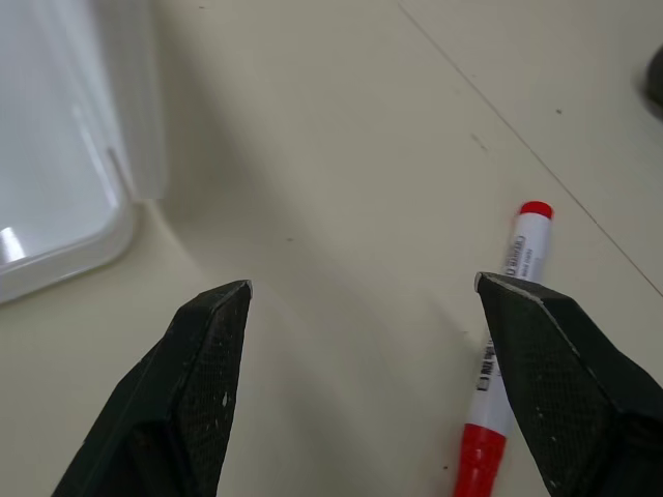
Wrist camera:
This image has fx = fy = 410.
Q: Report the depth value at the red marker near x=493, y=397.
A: 5.5 in.
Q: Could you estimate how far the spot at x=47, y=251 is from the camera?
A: Roughly 5.0 in.
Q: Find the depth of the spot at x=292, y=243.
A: That's 5.9 in.
